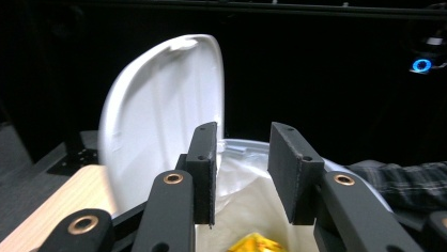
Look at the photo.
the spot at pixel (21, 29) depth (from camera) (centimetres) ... 118.3
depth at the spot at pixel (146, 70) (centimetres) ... 11.5
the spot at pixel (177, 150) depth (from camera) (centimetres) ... 16.5
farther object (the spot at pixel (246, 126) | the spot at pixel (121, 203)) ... spot at pixel (246, 126)
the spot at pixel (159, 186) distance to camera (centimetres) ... 6.9
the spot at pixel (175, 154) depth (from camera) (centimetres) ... 16.2
